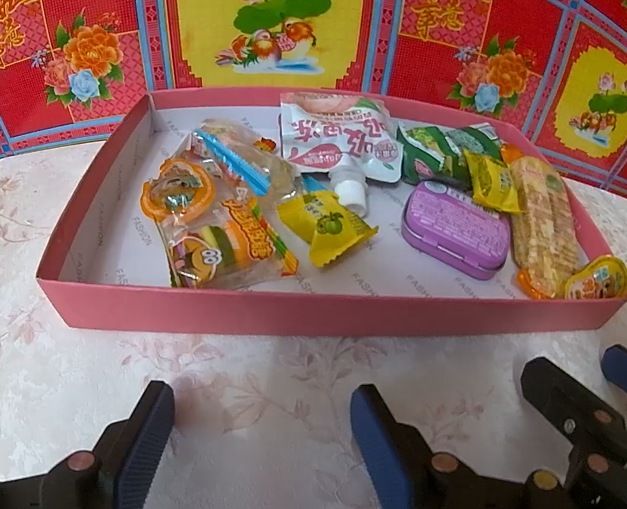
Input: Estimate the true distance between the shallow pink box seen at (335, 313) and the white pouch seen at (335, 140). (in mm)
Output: 108 millimetres
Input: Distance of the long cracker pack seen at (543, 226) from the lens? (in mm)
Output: 170 millimetres
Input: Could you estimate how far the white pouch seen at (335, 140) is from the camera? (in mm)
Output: 193 millimetres
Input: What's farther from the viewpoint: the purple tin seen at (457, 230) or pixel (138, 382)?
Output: The purple tin seen at (457, 230)
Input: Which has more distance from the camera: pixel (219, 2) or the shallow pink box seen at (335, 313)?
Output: Pixel (219, 2)
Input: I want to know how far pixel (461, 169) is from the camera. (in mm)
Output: 188 millimetres
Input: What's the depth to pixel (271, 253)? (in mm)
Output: 136 millimetres
